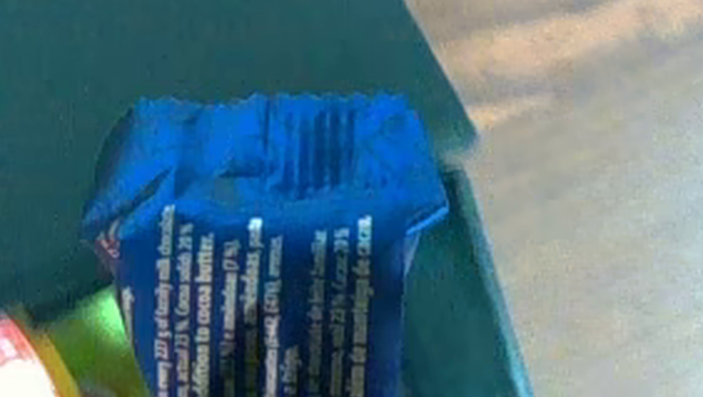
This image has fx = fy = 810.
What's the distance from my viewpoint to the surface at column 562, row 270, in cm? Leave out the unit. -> 24.0
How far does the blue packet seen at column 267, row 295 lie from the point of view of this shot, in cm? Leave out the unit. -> 7.0
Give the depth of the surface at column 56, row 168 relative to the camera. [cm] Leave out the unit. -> 12.6
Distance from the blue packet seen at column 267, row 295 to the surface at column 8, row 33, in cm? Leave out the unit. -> 9.0
